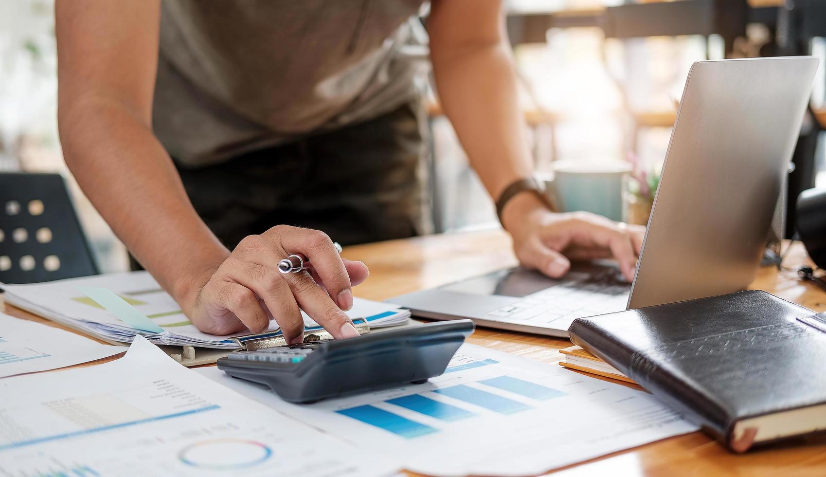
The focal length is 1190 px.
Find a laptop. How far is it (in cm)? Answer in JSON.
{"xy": [685, 208], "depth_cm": 80.3}
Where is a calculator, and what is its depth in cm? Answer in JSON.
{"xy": [352, 362], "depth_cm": 67.5}
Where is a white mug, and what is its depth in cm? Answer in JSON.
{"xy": [588, 186], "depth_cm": 116.2}
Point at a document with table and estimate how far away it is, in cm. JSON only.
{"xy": [488, 418], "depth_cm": 67.1}
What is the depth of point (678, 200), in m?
0.793
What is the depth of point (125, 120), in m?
0.934
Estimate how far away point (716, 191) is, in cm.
82.4
